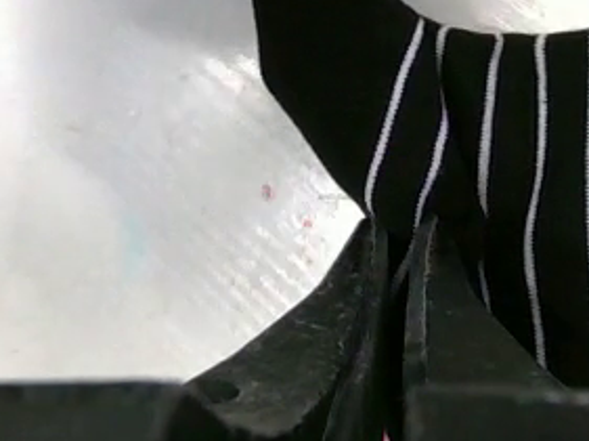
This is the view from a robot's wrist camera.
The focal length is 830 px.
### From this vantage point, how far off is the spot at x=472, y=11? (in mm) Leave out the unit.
150

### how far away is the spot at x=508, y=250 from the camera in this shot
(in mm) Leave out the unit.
146

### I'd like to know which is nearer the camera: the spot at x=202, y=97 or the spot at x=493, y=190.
spot at x=493, y=190

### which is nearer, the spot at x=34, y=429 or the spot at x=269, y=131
spot at x=34, y=429

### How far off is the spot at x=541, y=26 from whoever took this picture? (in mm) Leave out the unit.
144

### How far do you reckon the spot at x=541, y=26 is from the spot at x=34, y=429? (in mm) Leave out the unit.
128

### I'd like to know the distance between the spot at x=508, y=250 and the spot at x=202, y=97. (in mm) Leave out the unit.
76

